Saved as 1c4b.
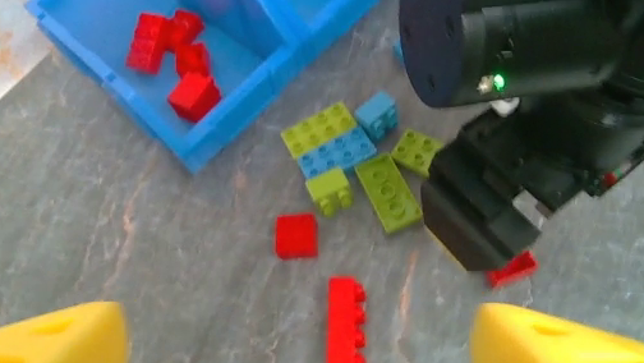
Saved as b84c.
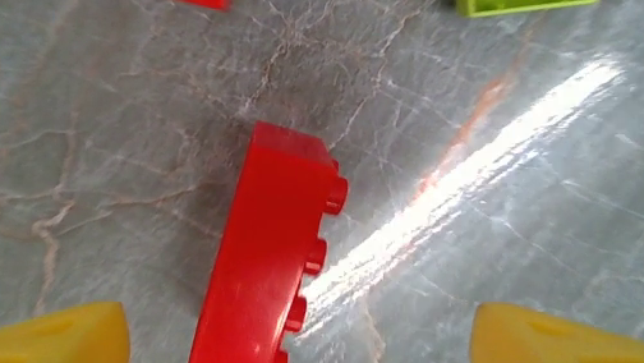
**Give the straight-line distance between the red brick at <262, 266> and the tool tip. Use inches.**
around 0.9 inches

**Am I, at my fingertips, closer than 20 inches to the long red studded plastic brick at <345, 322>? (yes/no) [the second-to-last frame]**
yes

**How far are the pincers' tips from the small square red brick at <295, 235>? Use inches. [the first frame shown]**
around 12.2 inches

